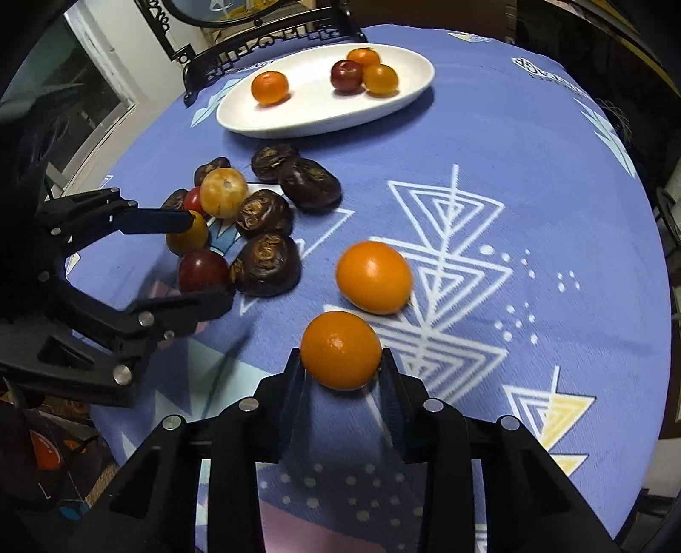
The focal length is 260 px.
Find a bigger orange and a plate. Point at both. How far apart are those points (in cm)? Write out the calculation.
Bigger orange: at (372, 275), depth ≈ 12.5 cm
Plate: at (313, 110), depth ≈ 23.0 cm
Offset in the image plane ≈ 18.9 cm
Depth offset = 23.0 − 12.5 = 10.5 cm
Total distance = √(offset in the image plane² + depth offset²) = √(18.9² + 10.5²) = 21.6 cm
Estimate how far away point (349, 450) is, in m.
0.12
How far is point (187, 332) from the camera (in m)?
0.10
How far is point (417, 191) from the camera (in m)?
0.17
